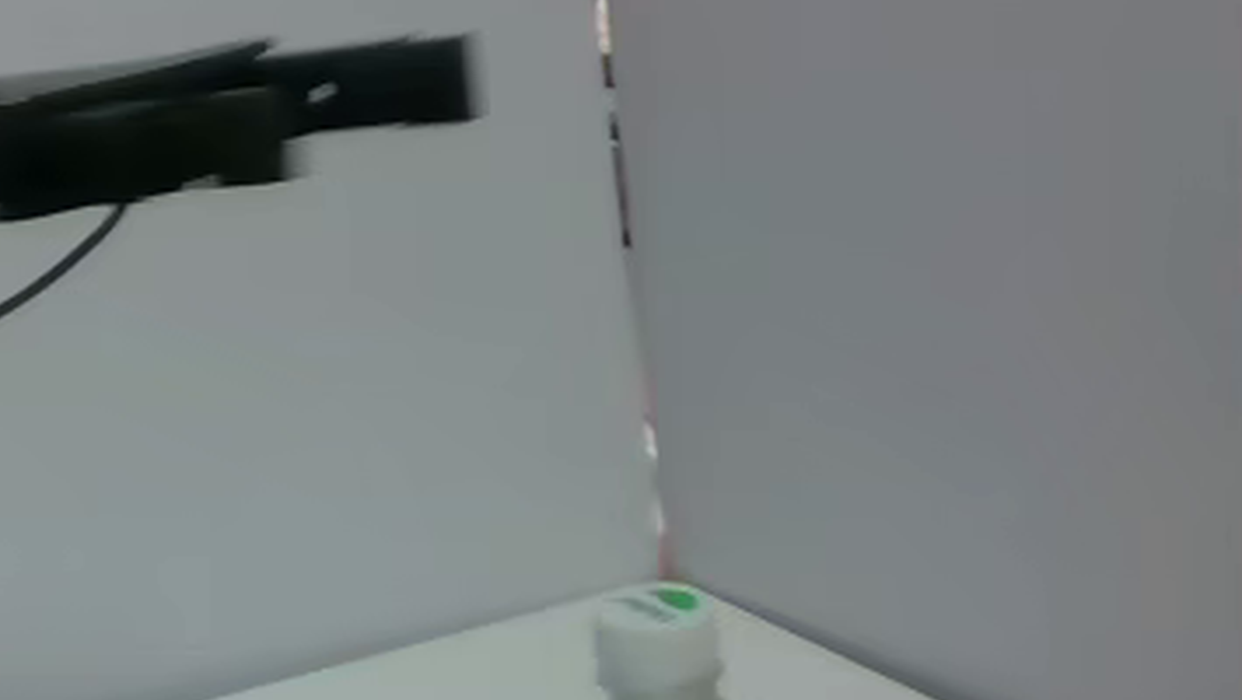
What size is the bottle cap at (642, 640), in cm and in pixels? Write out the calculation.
Physical span ≈ 3.1 cm
Endpoints: (595, 644), (717, 634)
Span in the image = √((717 − 595)² + (644 − 634)²) = 122 px
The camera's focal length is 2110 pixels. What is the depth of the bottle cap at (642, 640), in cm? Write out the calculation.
Distance from the camera = focal length × physical span ÷ span in the image = 2110 × 3.1 ÷ 122 = 53.6 cm
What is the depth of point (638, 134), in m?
1.041
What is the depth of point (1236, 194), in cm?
70.0
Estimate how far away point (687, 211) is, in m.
1.016
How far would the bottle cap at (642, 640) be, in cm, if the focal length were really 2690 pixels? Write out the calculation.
Distance from the camera = focal length × physical span ÷ span in the image = 2690 × 3.1 ÷ 122 = 68.4 cm
